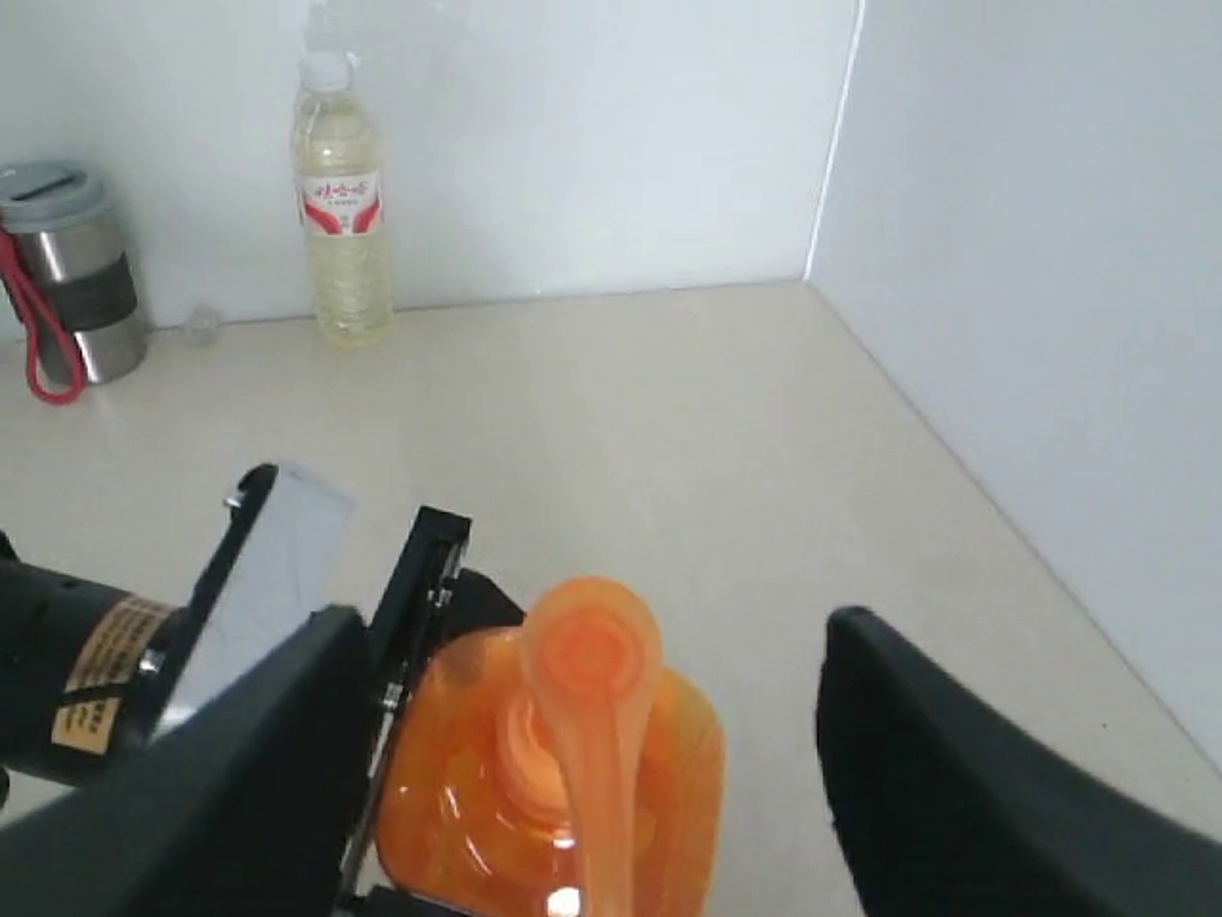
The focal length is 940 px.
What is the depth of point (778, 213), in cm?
89.1
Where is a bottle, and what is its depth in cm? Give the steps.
Pixel: (337, 161)
Endpoints: (327, 50), (353, 345)
Apparent size = √((353 - 327)² + (345 - 50)²) = 296 px
Physical size ≈ 23.6 cm
Distance = focal length · physical size / apparent size = 940 · 23.6 / 296 = 74.9 cm
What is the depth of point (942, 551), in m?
0.648
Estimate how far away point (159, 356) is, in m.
0.790
